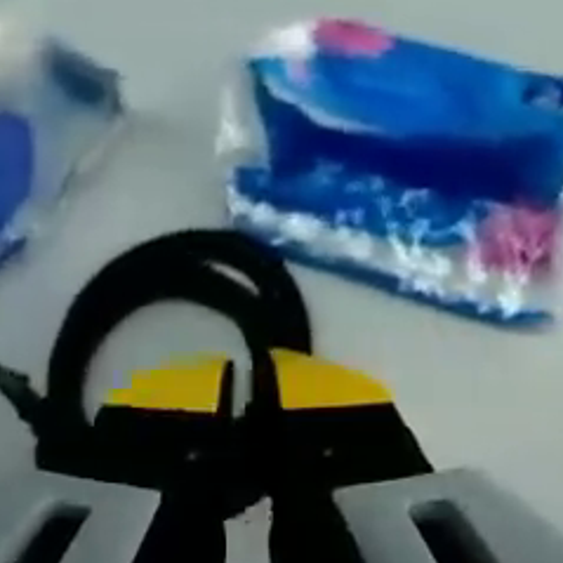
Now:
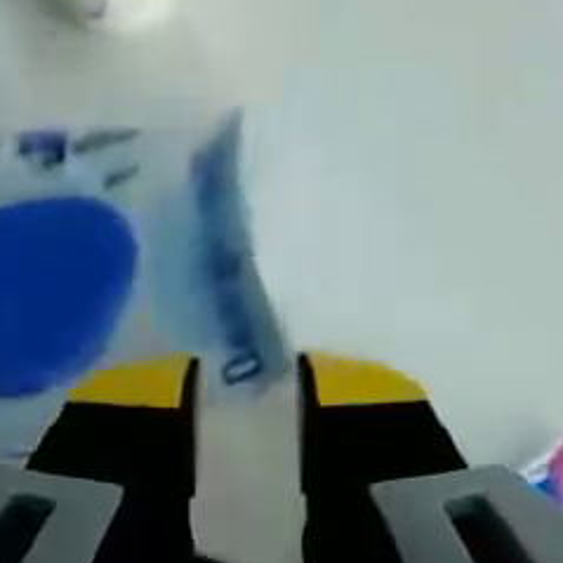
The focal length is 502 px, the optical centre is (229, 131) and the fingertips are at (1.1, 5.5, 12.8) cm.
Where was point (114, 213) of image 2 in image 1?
[10, 109]
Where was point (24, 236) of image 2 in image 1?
out of view
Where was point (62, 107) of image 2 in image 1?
out of view
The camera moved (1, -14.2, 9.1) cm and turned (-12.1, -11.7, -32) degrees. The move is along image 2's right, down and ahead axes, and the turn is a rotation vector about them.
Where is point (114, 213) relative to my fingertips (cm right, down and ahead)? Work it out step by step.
Same point in image 1: (10, 109)
Lens distortion: noticeable, but triangulation still works here
Without the rotation = (10, 109) rotated by (12.1, 11.7, 32) degrees = (183, -76)
Parallax in y = -76 - 213 = -289 px
Pixels from centre = -76 - 131 = -207 px
Depth = (focal length · move down - pixels from centre · move ahead) / parallax = (502 · (-14.2) - (-207) · 9.1) / (-289) = (-7128.4 - (-1883.7)) / (-289) = -5244.7 / (-289) = 18.1 cm
Right of the camera ≈ -4.3 cm
Down from the camera ≈ 3.1 cm
From the fingertips = (right, down, depth) - fingertips = (-4.3, 3.1, 18.1) - (1.1, 5.5, 12.8) = (-5.4, -2.4, 5.3) cm
Between the fingers? no
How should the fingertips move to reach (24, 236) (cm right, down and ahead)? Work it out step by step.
Same point in image 1: out of view, so can't triangulate
Estimated depth ≈ 17.3 cm
Right of the camera ≈ -7.6 cm
Down from the camera ≈ 3.9 cm
From the fingertips = (right, down, depth) - fingertips = (-7.6, 3.9, 17.3) - (1.1, 5.5, 12.8) = (-8.7, -1.6, 4.5) cm
Between the fingers? no
